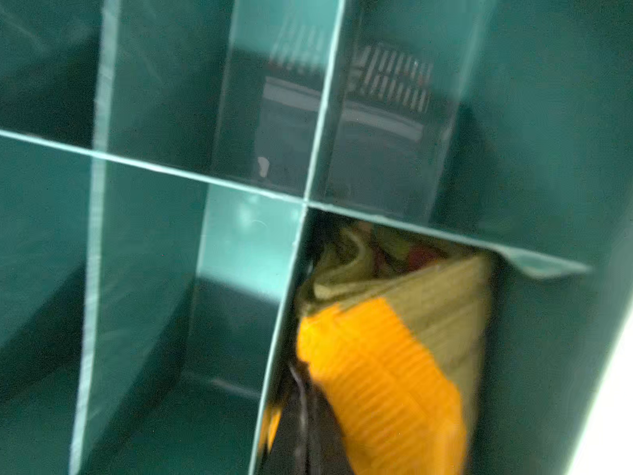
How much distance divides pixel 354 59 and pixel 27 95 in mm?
136

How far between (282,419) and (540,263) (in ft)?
0.232

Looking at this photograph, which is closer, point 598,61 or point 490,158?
point 598,61

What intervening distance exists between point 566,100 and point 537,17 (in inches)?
1.48

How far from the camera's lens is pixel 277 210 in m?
0.137

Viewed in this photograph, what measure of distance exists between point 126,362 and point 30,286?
2.50 inches

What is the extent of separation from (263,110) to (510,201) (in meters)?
0.110

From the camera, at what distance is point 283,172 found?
0.438 ft

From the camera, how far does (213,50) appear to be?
4.57 inches

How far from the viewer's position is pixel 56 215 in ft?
0.393

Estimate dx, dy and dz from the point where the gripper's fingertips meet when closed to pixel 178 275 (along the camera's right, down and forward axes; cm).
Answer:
(-6.2, -3.2, 3.1)

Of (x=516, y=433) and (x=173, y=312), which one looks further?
(x=173, y=312)

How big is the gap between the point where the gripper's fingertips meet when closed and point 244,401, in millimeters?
72

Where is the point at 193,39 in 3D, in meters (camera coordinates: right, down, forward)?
(-0.048, -0.073, 0.101)

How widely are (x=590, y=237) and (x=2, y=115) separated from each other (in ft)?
0.590

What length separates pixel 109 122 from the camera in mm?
71

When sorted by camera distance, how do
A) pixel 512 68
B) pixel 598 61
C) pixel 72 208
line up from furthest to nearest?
pixel 72 208 > pixel 512 68 > pixel 598 61

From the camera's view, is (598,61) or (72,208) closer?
(598,61)

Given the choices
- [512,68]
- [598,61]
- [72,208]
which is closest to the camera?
[598,61]

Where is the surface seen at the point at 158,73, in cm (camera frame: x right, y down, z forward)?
(-5.3, -5.2, 8.6)

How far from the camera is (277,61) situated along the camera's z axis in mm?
128

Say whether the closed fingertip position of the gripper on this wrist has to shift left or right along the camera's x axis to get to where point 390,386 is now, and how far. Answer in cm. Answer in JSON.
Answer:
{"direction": "right", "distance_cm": 2.2}

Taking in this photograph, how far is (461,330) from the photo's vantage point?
7.2 centimetres

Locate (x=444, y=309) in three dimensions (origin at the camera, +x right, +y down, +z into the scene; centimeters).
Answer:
(3.3, 1.8, 7.2)

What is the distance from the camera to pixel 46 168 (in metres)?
0.111

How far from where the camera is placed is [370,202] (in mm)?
131

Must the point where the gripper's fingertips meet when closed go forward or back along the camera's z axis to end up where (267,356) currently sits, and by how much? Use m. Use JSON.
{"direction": "forward", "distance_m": 0.052}
